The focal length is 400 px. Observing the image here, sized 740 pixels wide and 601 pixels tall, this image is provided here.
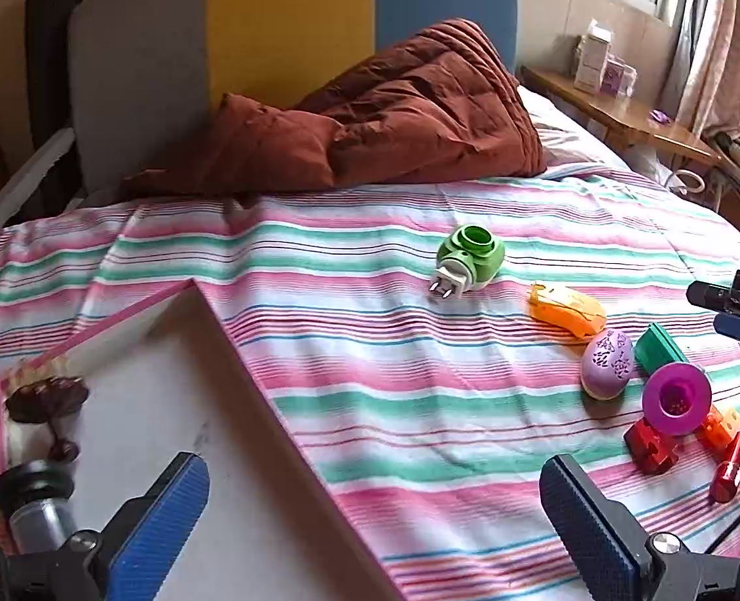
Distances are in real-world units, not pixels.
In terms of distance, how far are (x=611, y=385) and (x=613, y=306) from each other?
126 mm

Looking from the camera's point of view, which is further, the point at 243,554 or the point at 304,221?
the point at 304,221

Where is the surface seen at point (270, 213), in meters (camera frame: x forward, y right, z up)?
(0.379, -0.096, 0.086)

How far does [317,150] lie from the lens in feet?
1.33

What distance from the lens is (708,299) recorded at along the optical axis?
0.686ft

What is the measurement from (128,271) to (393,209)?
26.9cm

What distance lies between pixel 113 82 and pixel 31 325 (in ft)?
2.48

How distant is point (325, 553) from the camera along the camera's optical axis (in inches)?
6.94

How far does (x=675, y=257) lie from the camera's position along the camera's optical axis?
417 mm

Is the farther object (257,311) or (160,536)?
(257,311)

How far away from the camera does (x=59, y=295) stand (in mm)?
302

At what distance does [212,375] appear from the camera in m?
0.25

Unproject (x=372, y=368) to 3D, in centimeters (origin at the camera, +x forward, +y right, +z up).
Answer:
(26.6, 0.2, -4.6)

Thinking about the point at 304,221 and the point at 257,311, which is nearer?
the point at 257,311

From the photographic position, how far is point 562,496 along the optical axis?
0.09 m

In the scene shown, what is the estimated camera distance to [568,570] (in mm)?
169

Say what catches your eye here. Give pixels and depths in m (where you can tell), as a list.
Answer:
- shallow pink-edged box (246, 535): 0.180 m
- grey cylinder (40, 509)
- brown ornament (46, 398): 0.177 m
- brown quilt (377, 116): 0.444 m

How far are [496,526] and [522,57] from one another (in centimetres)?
139.1
